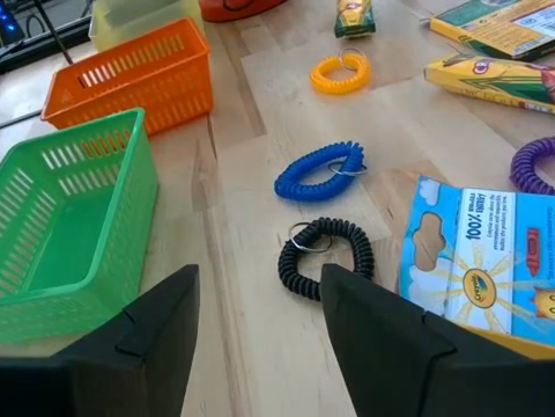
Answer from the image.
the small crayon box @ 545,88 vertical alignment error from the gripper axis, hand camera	Up by 0.049 metres.
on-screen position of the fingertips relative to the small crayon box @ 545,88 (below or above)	Below.
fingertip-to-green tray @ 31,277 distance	0.209 metres.
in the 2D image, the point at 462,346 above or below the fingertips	Below.
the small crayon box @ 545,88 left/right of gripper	Right.
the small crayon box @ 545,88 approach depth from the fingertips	0.130 metres.
